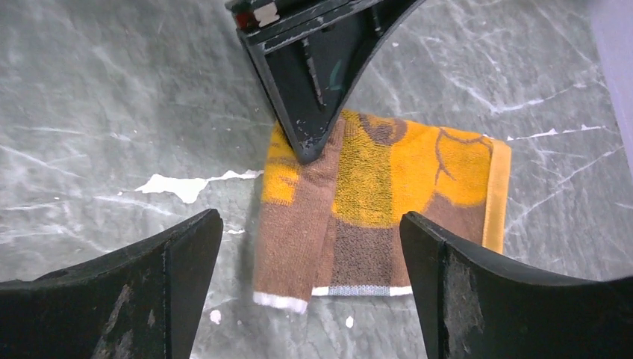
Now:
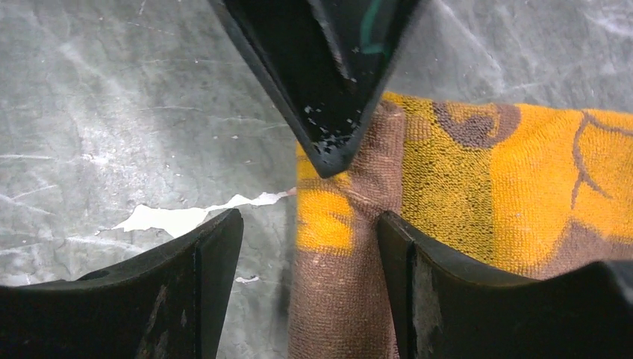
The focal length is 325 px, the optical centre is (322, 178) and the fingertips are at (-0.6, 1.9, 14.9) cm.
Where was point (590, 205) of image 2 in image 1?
[445, 183]
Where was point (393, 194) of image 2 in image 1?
[338, 171]
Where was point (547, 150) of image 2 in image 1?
[421, 149]
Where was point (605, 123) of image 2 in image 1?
[451, 135]
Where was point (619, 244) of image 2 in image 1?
[460, 208]
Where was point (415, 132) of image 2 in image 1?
[348, 131]
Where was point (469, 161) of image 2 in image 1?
[378, 152]
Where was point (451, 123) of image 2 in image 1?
[369, 127]
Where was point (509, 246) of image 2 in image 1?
[401, 205]
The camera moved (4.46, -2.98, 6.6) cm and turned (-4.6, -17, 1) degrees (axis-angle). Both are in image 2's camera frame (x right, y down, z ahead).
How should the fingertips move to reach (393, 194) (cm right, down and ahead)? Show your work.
In image 1: (338, 171)
Lens distortion: small
Without the rotation = (338, 171) rotated by (4.6, 17, -1) degrees = (439, 142)
Shift in y = 142 - 194 = -52 px
Pixels from centre = 142 - 178 = -36 px
Depth = (focal length · move down - pixels from centre · move ahead) / shift = (325 · (-2.98) - (-36) · 6.6) / (-52) = (-968.5 - (-237.6)) / (-52) = -730.9 / (-52) = 14.1 cm
Right of the camera = (x - centre x) · depth / focal length = (393 - 322) · 14.1 / 325 = 3.1 cm
Down from the camera = (y - centre y) · depth / focal length = (194 - 178) · 14.1 / 325 = 0.7 cm
Offset = (right, down, depth) - fingertips = (3.1, 0.7, 14.1) - (-0.6, 1.9, 14.9) = (3.7, -1.2, -0.8) cm
Would closing now pinch that exact spot? maybe
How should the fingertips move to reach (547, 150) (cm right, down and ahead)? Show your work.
In image 1: (421, 149)
Lens distortion: small
Without the rotation = (421, 149) rotated by (4.6, 17, -1) degrees = (542, 113)
Shift in y = 113 - 150 = -37 px
Pixels from centre = 113 - 178 = -65 px
Depth = (focal length · move down - pixels from centre · move ahead) / shift = (325 · (-2.98) - (-65) · 6.6) / (-37) = (-968.5 - (-429)) / (-37) = -539.5 / (-37) = 14.6 cm
Right of the camera = (x - centre x) · depth / focal length = (547 - 322) · 14.6 / 325 = 10.1 cm
Down from the camera = (y - centre y) · depth / focal length = (150 - 178) · 14.6 / 325 = -1.3 cm
Offset = (right, down, depth) - fingertips = (10.1, -1.3, 14.6) - (-0.6, 1.9, 14.9) = (10.7, -3.2, -0.3) cm
Would closing now pinch that exact spot? no
